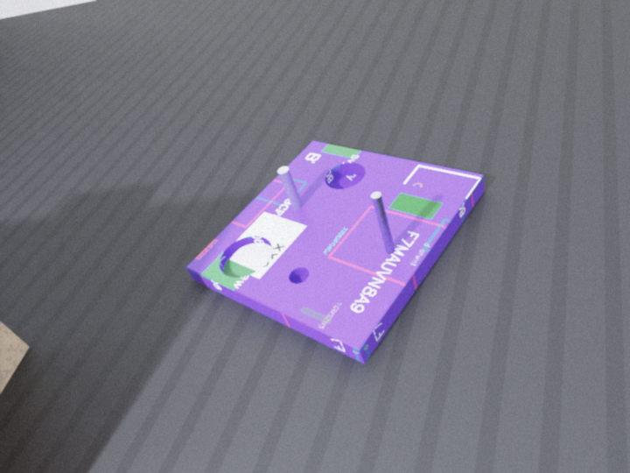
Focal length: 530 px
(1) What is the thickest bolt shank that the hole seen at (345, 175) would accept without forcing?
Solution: 23 mm.
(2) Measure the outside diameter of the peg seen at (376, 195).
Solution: 4 mm.
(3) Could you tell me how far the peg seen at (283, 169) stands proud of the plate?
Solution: 25 mm.
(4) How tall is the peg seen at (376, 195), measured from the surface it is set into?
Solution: 34 mm.
